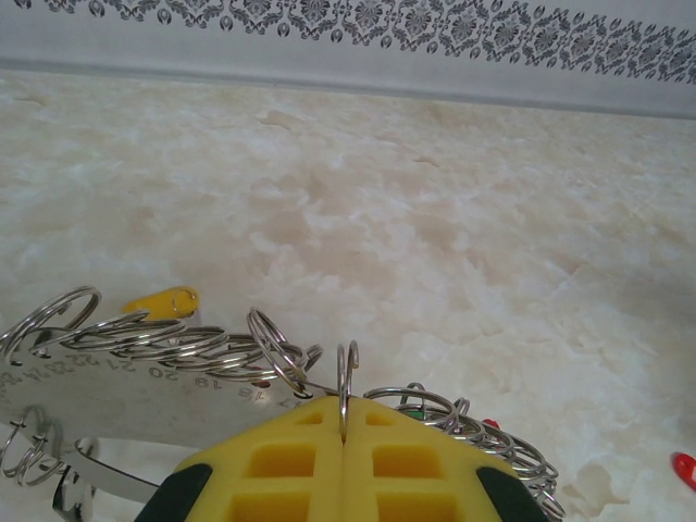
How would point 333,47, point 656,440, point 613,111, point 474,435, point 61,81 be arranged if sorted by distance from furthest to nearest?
point 613,111
point 333,47
point 61,81
point 656,440
point 474,435

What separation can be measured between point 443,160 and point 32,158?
1.216 feet

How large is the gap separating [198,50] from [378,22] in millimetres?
200

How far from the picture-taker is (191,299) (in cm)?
28.8

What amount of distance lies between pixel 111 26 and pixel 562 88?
1.874 ft

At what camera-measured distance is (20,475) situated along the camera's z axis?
0.682 feet

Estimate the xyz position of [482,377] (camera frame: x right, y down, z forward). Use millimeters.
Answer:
(100, 80, 302)

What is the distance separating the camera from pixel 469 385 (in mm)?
296

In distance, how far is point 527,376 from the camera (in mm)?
310

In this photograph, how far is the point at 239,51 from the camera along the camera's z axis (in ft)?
1.52

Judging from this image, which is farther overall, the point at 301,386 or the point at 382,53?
the point at 382,53

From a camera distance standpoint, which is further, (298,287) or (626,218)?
(626,218)

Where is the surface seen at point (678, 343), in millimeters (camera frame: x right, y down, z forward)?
(289, 67, 363)

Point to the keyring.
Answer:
(346,375)

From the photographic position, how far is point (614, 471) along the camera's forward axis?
28.0cm

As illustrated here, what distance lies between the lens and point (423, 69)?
1.733 ft

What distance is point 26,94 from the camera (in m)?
0.38

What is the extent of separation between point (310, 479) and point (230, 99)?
43.5 cm
